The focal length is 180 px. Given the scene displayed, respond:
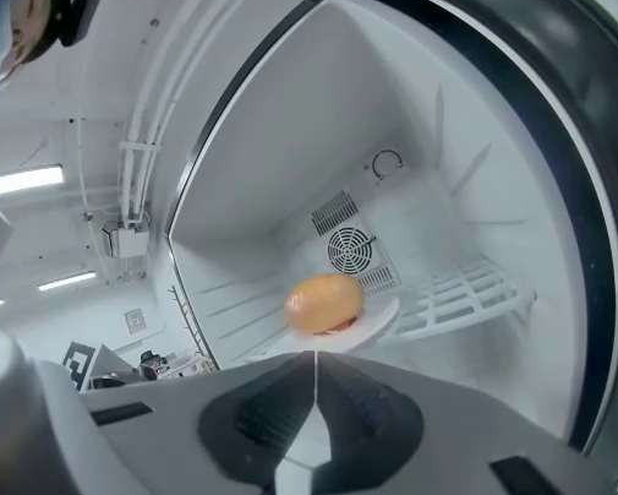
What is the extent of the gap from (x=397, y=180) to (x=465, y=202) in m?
0.12

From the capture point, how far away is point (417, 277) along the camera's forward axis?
0.26 meters

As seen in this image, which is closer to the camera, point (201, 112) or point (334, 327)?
point (334, 327)

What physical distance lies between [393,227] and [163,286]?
3662 mm

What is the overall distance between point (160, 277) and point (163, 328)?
1.46m

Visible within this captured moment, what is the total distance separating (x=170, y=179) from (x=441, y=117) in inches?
103.67

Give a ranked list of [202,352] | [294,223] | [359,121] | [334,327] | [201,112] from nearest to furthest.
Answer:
[334,327] → [359,121] → [294,223] → [201,112] → [202,352]

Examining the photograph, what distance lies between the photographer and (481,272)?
14.2cm

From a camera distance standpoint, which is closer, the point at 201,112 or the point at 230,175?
the point at 230,175

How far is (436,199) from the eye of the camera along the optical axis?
8.92 inches

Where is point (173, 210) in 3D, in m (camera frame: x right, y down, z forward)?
(-0.202, -0.058, 0.242)

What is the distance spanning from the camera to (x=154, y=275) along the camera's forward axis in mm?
3046

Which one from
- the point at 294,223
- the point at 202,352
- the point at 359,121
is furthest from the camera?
the point at 202,352

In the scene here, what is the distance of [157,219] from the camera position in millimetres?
2391

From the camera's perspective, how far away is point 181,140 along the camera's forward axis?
1.66 metres

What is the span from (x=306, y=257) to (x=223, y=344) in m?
0.22

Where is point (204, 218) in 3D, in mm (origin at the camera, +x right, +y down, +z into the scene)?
(-166, -47, 277)

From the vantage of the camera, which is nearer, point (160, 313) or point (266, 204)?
point (266, 204)

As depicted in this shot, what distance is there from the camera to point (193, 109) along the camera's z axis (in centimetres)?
145.2

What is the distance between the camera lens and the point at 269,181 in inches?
10.61

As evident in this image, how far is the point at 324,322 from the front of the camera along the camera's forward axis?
5.95 inches

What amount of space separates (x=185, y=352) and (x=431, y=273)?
128.47 inches

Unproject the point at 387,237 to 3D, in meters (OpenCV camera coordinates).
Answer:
(0.123, -0.017, 0.277)
